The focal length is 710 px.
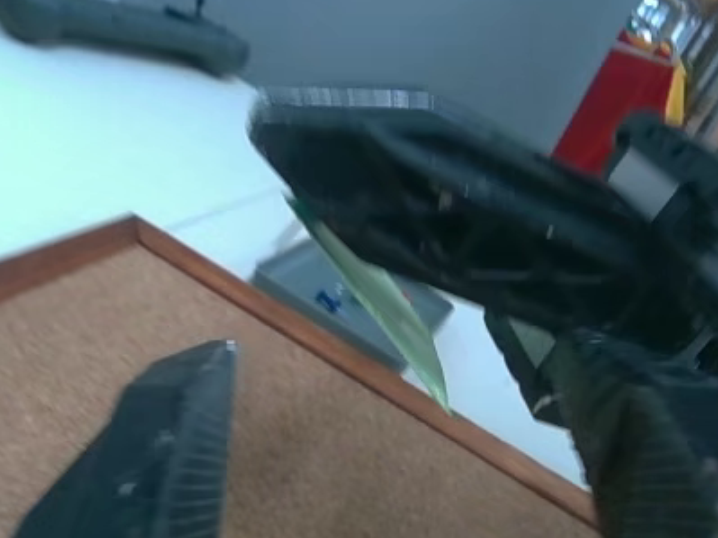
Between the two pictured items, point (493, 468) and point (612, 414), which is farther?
point (493, 468)

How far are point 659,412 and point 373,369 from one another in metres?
0.234

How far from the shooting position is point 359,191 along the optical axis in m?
0.116

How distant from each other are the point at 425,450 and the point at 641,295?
167mm

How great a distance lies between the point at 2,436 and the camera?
197 millimetres

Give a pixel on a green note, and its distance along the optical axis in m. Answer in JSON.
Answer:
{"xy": [376, 299], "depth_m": 0.145}

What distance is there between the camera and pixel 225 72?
70.1 centimetres

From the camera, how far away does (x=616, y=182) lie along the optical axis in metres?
0.135

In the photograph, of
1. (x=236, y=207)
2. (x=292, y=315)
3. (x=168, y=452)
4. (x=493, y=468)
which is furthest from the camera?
(x=236, y=207)

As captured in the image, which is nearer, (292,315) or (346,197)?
(346,197)

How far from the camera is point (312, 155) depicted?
0.113 metres

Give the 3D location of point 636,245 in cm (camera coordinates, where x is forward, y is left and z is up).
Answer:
(12.6, -4.9, 0.4)

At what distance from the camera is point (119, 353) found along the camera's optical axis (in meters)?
0.250

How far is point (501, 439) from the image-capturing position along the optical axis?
0.302 m

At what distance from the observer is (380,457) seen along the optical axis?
26.2 cm

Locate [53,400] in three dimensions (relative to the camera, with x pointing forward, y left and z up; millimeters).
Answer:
(217, 95, -41)

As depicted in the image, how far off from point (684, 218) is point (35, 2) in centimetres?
53.0

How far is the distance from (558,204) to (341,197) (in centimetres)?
3.7
